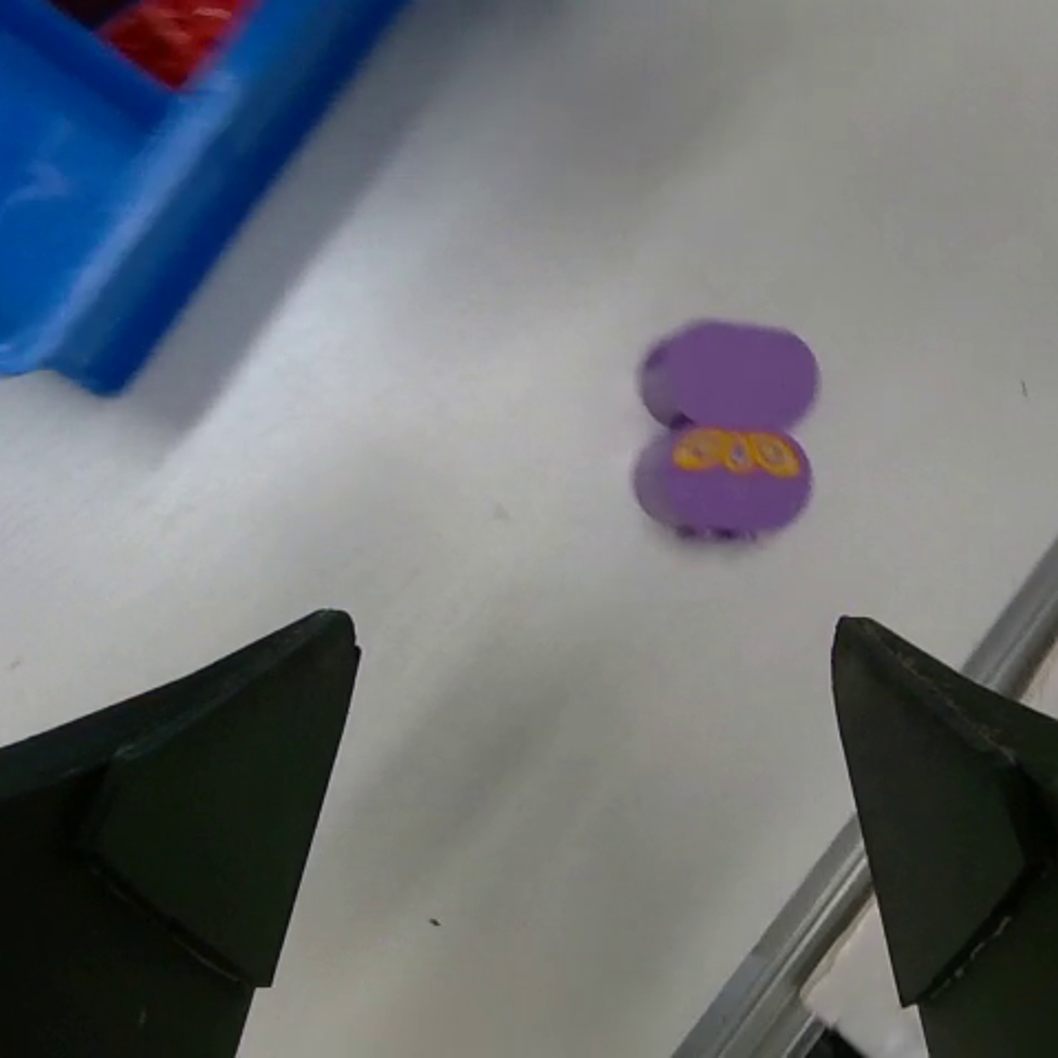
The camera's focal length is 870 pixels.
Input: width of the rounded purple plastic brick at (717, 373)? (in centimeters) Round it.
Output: Close to 4 cm.
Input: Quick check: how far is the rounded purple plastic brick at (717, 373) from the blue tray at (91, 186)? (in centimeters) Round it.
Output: About 22 cm apart.
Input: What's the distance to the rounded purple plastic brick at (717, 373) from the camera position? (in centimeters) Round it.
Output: I'd say 32 cm.
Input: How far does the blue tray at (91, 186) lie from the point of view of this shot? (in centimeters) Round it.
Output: Roughly 29 cm from the viewpoint.
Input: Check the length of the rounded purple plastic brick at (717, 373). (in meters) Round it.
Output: Around 0.07 m, longest side.
